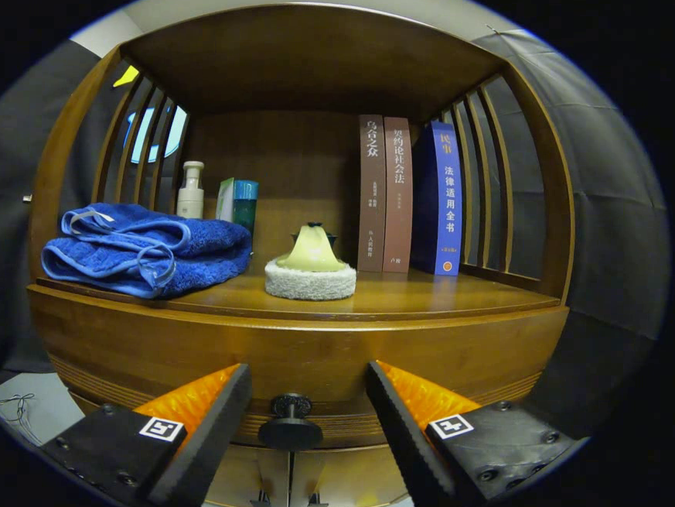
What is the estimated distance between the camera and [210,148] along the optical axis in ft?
1.453

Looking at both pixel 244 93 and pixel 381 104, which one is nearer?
pixel 244 93

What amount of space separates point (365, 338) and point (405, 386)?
1.55 inches

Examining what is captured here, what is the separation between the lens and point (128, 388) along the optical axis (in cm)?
11.1

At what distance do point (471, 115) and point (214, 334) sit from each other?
48.1 centimetres

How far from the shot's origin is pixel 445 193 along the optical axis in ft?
1.072

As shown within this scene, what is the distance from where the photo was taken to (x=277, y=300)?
167 millimetres

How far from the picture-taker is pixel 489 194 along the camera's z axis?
0.312m

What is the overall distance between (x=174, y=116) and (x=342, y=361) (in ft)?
1.752

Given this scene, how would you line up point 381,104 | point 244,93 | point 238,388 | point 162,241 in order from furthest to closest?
point 381,104 → point 244,93 → point 162,241 → point 238,388

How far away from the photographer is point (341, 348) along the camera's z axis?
131mm

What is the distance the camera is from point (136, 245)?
0.140m

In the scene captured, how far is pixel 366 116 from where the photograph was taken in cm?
32.5

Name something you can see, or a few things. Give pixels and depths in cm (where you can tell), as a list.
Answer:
- small round dark drawer knob (291, 422)
- wooden drawer (301, 358): 12.9 cm

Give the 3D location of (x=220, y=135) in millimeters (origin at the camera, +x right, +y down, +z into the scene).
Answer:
(-237, -296, 444)

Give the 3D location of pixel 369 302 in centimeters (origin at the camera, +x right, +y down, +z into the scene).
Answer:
(2.3, 3.9, 17.7)

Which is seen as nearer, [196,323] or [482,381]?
[196,323]

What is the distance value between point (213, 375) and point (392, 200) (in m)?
0.310
